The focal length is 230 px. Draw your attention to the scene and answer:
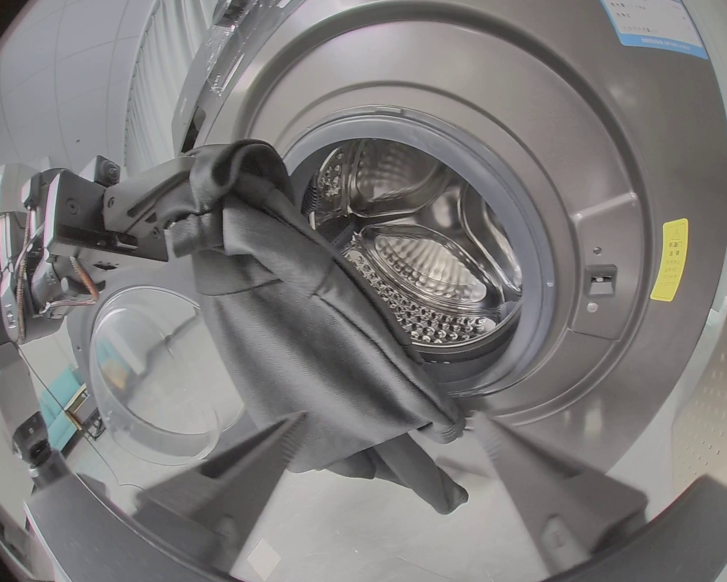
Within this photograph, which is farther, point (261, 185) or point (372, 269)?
point (372, 269)

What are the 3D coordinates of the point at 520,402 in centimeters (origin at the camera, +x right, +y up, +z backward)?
(16.7, -12.1, -19.6)

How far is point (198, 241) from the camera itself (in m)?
0.107

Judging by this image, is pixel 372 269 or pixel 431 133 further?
pixel 372 269

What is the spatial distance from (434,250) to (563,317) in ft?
1.271

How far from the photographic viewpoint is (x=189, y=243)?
0.343 feet

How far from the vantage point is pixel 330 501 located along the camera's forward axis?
0.444 metres

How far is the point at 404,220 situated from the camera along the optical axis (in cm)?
50.0

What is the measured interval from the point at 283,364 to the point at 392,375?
6.6 centimetres

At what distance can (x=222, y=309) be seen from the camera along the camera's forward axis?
0.132m

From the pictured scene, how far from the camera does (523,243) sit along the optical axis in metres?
0.126

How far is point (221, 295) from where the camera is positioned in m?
0.130

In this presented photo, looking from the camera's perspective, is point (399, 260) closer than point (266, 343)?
No

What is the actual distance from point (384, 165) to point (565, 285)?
445 millimetres

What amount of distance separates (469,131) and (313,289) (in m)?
0.130

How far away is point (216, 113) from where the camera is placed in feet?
0.668

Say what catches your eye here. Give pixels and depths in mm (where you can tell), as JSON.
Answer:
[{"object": "door seal", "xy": [537, 250], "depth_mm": 122}, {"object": "round glass door", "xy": [153, 372]}]

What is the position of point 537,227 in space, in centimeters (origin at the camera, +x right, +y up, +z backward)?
(10.7, 4.1, -11.5)
